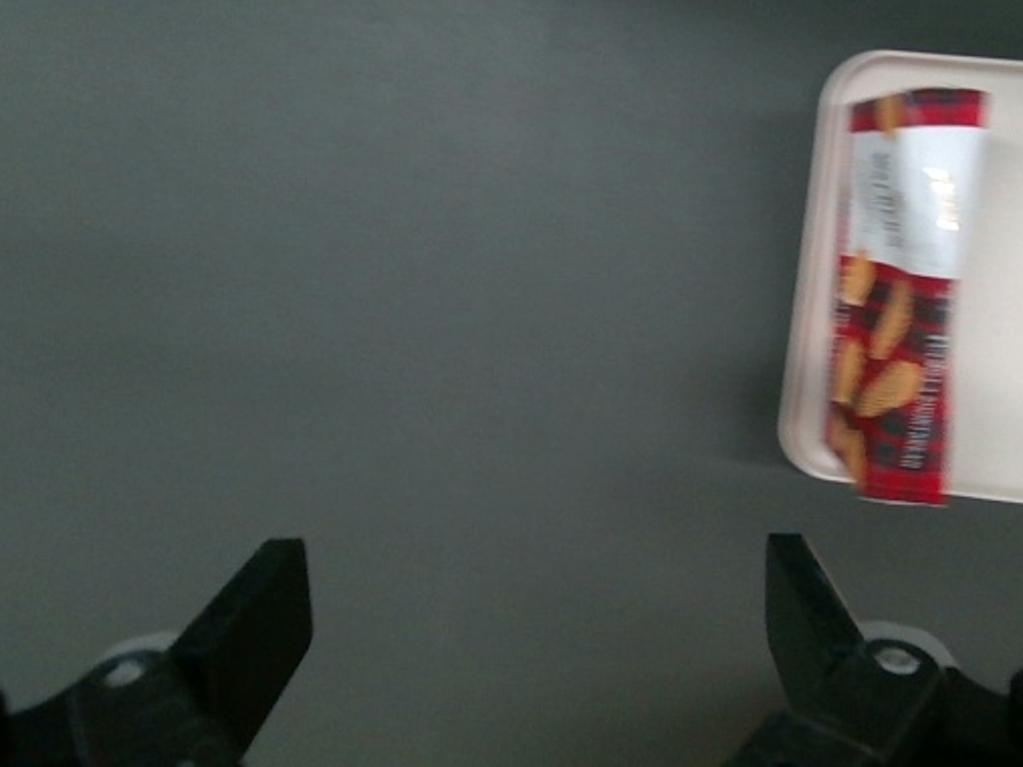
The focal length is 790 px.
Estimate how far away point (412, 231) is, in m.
0.502
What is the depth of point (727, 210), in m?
0.480
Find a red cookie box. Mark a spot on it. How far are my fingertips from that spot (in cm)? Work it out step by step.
Where the fingertips would meet: pixel (530, 544), depth ≈ 16.3 cm
Red cookie box: pixel (898, 293), depth ≈ 39.5 cm
Forward = object depth − fingertip depth = 39.5 − 16.3 = 23.2 cm
Right of the fingertips ≈ 16.9 cm
Down from the fingertips ≈ -5.2 cm
Straight-line distance = √(forward² + right² + down²) = √(23.2² + 16.9² + (-5.2)²) = 29.2 cm
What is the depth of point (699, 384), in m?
0.495
